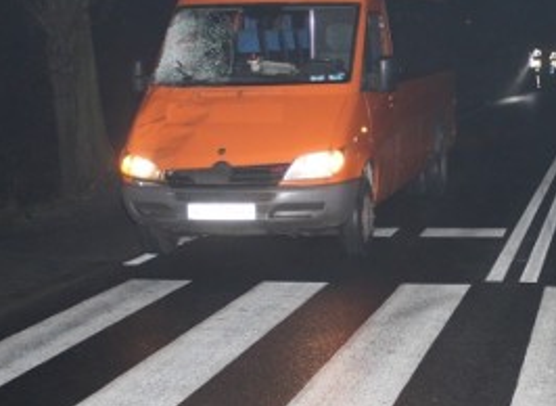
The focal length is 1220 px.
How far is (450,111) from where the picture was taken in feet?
57.9

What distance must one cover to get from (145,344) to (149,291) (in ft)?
6.21

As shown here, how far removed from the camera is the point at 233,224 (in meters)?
10.7

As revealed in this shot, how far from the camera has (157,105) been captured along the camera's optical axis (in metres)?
11.6

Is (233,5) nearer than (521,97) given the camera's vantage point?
Yes

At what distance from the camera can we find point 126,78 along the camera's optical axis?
131 feet

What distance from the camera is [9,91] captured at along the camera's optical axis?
25.6m

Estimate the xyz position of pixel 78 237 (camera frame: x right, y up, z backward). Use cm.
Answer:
(-204, -36, -1296)

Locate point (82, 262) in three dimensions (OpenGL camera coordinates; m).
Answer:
(-1.75, -0.54, -11.31)

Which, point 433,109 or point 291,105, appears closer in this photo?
point 291,105

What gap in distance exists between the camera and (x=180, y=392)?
6879 mm

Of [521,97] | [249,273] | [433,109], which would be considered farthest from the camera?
[521,97]

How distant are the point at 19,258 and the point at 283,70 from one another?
9.80 feet

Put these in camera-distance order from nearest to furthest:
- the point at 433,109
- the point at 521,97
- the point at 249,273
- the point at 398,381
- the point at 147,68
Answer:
the point at 398,381
the point at 249,273
the point at 147,68
the point at 433,109
the point at 521,97

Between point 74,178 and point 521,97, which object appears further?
point 521,97

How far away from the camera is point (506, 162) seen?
2163 cm

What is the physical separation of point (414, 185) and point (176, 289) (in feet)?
22.2

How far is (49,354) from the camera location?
7.90 metres

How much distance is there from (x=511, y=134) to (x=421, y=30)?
14.2 metres

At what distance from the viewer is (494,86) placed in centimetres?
5516

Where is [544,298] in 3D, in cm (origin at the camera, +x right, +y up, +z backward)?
(203, -73, -919)

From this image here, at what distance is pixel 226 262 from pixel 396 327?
3.29m

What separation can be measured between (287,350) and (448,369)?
1142 millimetres
